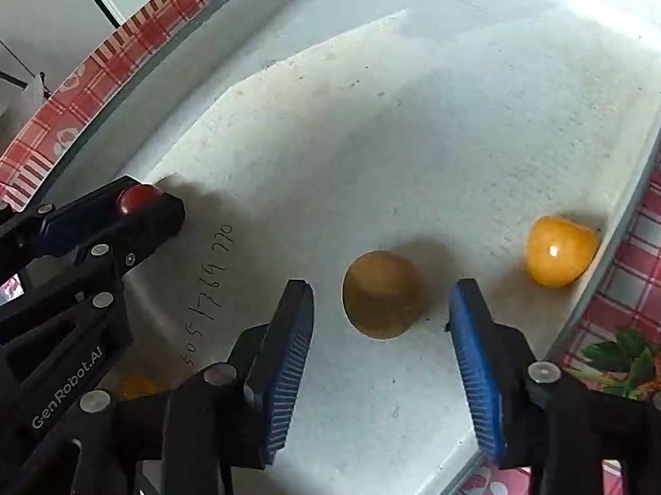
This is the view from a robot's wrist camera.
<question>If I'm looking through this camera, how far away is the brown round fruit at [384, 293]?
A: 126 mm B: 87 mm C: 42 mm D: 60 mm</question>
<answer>A</answer>
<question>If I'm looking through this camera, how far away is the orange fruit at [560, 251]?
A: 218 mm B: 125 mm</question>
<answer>B</answer>
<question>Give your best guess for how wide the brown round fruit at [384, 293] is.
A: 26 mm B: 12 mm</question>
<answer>A</answer>
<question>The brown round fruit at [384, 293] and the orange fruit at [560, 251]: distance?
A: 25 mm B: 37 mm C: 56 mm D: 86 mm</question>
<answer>C</answer>
